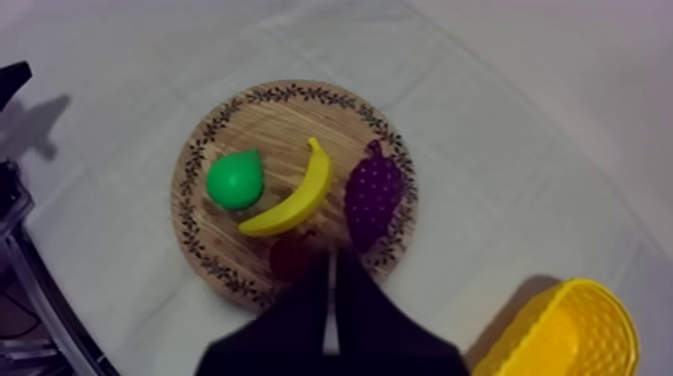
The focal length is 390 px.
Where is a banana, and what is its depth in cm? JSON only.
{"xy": [307, 200], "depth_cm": 43.8}
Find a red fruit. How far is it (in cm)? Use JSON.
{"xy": [293, 255], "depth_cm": 41.6}
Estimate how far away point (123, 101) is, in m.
0.49
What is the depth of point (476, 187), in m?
0.51
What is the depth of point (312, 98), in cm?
50.9
